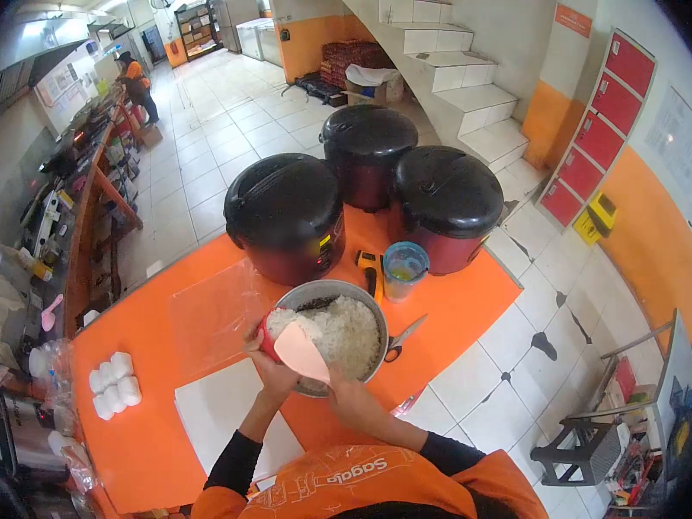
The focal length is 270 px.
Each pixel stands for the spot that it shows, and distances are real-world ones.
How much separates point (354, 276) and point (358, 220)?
0.636 ft

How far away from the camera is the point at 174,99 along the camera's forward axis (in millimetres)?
3002

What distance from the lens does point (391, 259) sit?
540 mm

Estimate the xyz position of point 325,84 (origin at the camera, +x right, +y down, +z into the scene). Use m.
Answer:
(-0.214, -1.981, 2.525)

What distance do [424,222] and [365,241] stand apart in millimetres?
221

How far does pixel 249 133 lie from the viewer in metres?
2.40

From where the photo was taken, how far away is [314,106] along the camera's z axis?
2.58 metres

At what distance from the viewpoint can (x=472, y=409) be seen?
1.18m

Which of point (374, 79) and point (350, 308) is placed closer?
point (350, 308)

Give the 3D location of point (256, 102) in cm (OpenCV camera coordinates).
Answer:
(-105.3, -189.2, 265.5)

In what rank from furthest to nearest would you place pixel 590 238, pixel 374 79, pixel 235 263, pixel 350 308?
pixel 374 79 → pixel 590 238 → pixel 235 263 → pixel 350 308

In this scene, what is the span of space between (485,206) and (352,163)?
0.34 metres

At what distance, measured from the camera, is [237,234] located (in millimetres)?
517

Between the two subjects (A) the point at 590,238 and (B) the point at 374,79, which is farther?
(B) the point at 374,79

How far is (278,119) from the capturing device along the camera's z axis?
8.078ft

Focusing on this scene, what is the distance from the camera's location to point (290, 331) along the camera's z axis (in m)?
0.39

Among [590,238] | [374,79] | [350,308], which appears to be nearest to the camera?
[350,308]

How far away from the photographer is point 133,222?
70.87 inches

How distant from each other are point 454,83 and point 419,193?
167.8cm

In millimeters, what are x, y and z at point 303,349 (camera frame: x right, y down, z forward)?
(-65, 138, 386)

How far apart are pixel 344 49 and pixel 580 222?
9.494ft

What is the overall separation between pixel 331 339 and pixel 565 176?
2157 millimetres

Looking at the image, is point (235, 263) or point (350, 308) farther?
point (235, 263)
